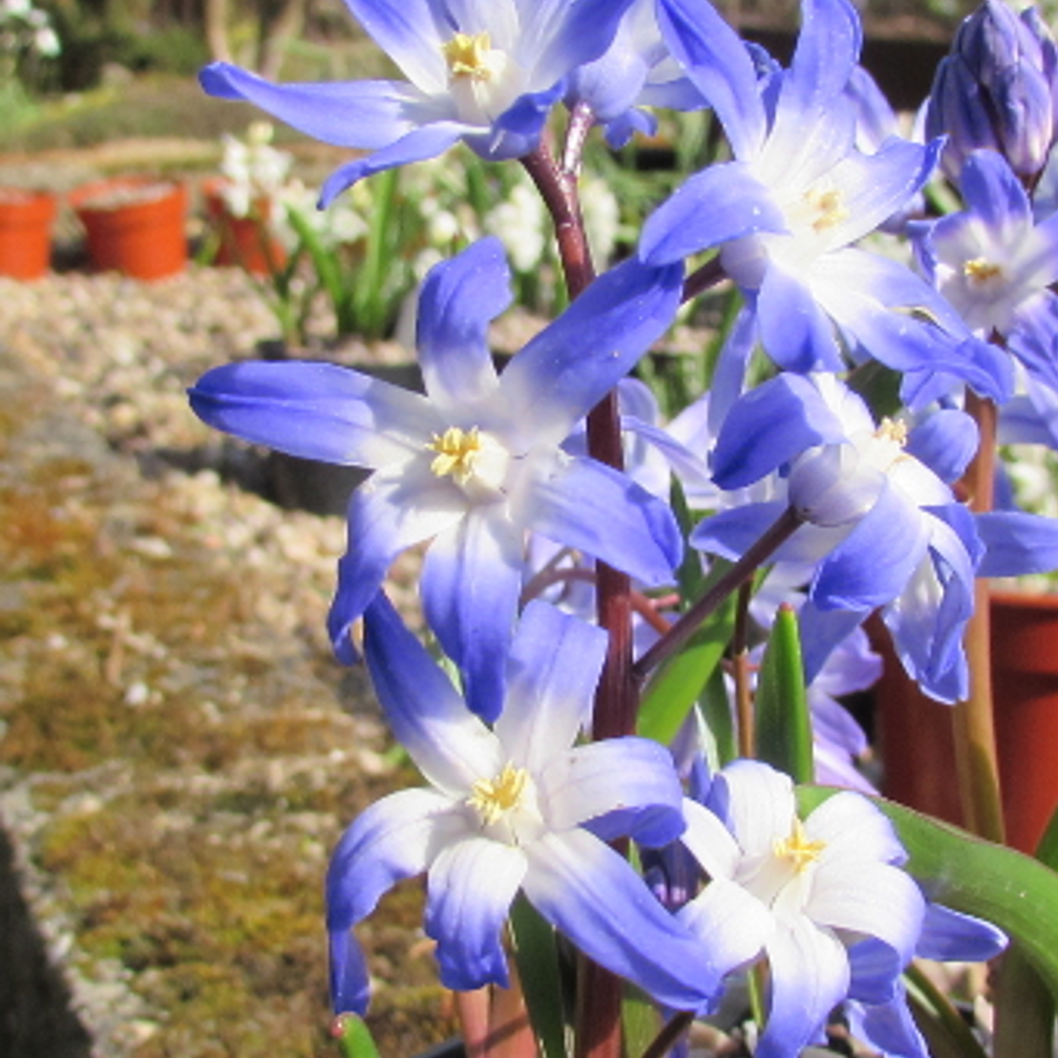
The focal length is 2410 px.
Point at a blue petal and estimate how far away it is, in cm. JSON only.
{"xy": [311, 411], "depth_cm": 16.8}
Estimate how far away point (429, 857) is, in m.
0.172
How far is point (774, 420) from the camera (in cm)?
16.5
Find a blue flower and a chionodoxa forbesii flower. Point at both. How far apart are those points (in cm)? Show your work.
Blue flower: at (470, 451), depth ≈ 16.7 cm
Chionodoxa forbesii flower: at (457, 13), depth ≈ 17.2 cm
Difference in the image plane ≈ 3.1 cm
Depth difference = 17.2 − 16.7 = 0.5 cm
Total distance = √(difference in the image plane² + depth difference²) = √(3.1² + 0.5²) = 3.1 cm
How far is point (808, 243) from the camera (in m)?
0.173
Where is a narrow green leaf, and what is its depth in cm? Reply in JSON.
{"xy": [783, 702], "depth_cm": 19.1}
